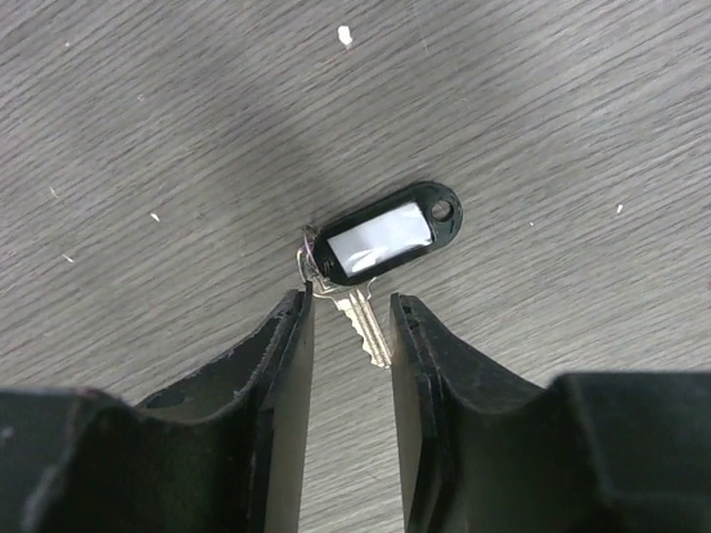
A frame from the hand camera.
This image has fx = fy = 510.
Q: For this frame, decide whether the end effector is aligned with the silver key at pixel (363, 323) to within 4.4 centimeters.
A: Yes
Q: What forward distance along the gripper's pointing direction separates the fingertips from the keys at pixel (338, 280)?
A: 1.2 centimeters
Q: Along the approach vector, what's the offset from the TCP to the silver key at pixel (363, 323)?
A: 0.7 centimeters
